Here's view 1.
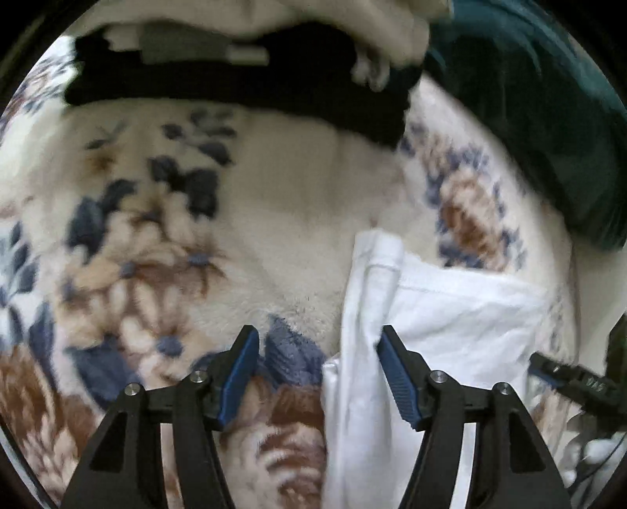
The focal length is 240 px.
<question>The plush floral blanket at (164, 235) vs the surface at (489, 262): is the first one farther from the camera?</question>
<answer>No.</answer>
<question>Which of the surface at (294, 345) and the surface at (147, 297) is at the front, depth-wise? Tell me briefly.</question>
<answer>The surface at (147, 297) is the nearer one.</answer>
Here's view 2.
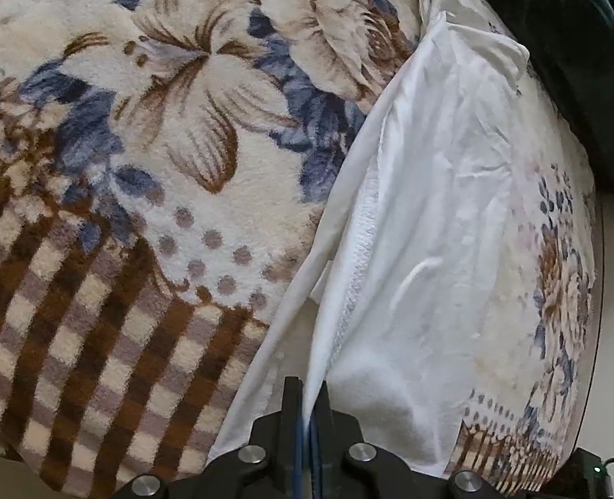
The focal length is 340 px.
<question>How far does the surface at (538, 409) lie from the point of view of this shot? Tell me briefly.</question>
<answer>It's 428 mm away.</answer>
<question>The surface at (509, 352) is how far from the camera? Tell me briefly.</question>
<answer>It's roughly 380 mm from the lens.</answer>
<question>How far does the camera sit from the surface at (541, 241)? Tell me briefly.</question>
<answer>Roughly 458 mm from the viewpoint.</answer>
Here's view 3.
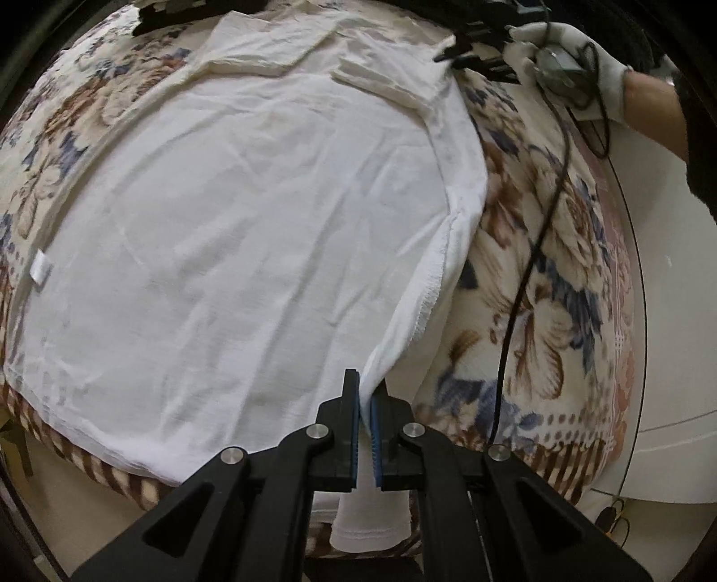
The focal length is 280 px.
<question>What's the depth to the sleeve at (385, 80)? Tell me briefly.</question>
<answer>203 mm from the camera.</answer>
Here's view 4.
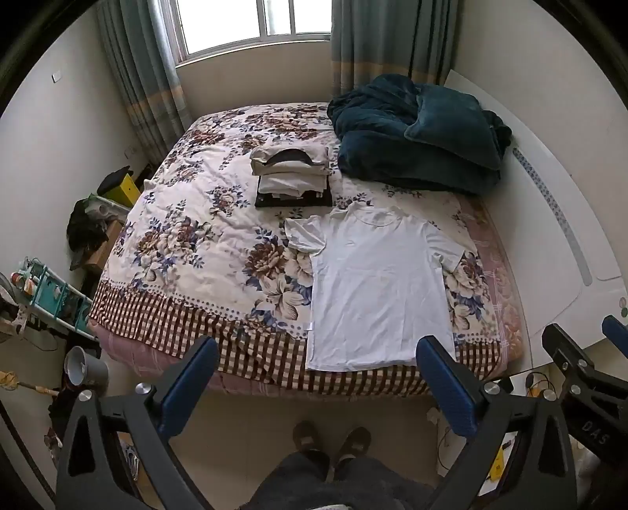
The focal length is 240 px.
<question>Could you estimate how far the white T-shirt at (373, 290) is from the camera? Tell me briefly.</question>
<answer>Roughly 707 mm from the viewpoint.</answer>
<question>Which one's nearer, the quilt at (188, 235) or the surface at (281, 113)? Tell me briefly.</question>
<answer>The quilt at (188, 235) is the nearer one.</answer>
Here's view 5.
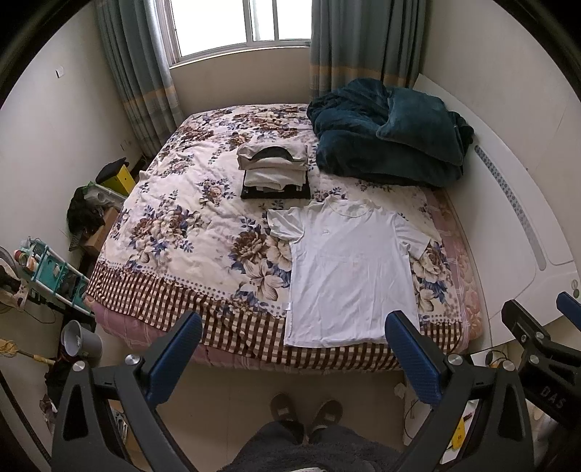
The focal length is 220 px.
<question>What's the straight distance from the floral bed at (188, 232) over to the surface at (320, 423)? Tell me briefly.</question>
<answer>I'd say 995 mm.</answer>
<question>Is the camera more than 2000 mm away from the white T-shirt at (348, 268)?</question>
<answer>No.</answer>
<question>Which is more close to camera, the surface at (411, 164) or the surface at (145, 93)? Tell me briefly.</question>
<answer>The surface at (411, 164), it seems.</answer>
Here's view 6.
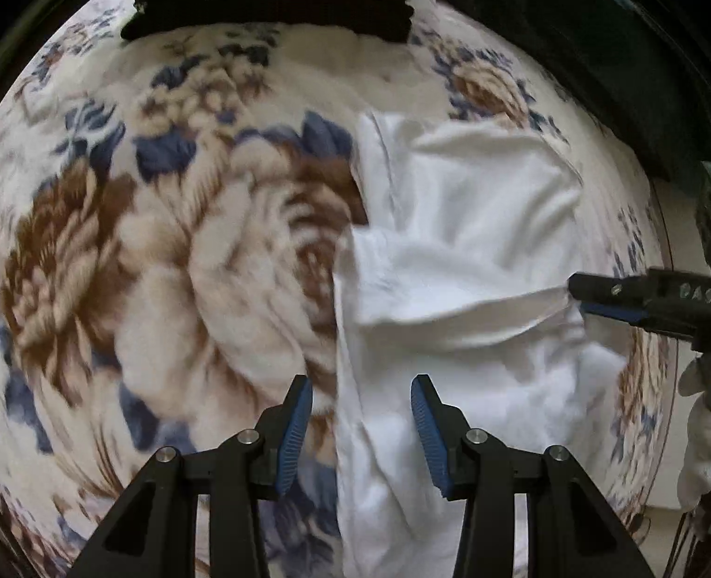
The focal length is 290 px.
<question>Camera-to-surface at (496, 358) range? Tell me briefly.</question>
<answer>I'd say 155 mm.</answer>
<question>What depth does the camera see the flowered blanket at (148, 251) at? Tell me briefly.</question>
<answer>Approximately 130 mm.</answer>
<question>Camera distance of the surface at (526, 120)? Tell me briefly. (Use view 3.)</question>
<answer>Close to 255 mm.</answer>
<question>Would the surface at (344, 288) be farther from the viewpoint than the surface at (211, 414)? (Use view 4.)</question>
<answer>No.</answer>
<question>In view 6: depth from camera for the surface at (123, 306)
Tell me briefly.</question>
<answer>Close to 123 mm.</answer>
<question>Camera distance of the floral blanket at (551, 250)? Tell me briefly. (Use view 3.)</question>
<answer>257 mm or so.</answer>
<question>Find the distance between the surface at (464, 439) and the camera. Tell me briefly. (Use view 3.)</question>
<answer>Estimated at 202 mm.</answer>
